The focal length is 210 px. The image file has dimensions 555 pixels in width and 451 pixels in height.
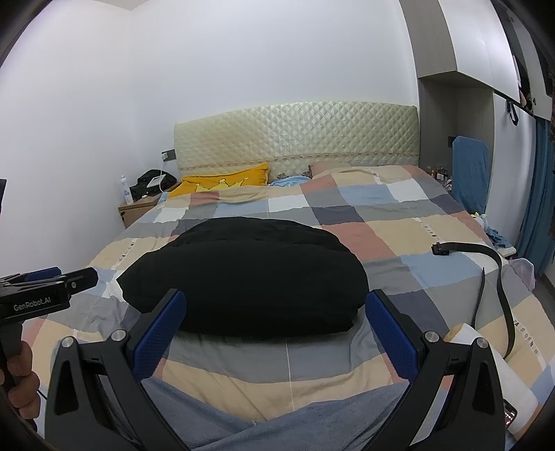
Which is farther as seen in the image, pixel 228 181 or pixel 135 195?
pixel 135 195

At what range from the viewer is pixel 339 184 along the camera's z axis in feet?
3.439

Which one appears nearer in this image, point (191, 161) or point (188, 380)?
point (188, 380)

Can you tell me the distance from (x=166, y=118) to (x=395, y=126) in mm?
1696

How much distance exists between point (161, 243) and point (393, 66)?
5.880ft

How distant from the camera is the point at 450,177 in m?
1.221

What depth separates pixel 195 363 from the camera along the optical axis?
33.9 cm

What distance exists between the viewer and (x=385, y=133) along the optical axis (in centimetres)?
116.5

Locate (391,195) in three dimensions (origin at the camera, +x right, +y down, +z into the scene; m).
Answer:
(0.572, -0.161, 0.933)

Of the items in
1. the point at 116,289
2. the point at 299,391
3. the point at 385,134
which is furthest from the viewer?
the point at 385,134

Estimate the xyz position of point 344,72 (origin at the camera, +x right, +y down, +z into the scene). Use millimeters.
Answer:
(471, -1050, 1097)

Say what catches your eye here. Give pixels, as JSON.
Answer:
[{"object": "black belt", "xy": [501, 284]}, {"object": "white roll", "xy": [515, 386]}]

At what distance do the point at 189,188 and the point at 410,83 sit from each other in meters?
1.714

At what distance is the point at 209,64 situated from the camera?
1152 mm

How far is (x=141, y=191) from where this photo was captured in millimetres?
1415

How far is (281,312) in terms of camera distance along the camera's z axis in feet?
1.103

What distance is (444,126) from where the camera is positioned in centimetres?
106.2

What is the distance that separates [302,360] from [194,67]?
1.781m
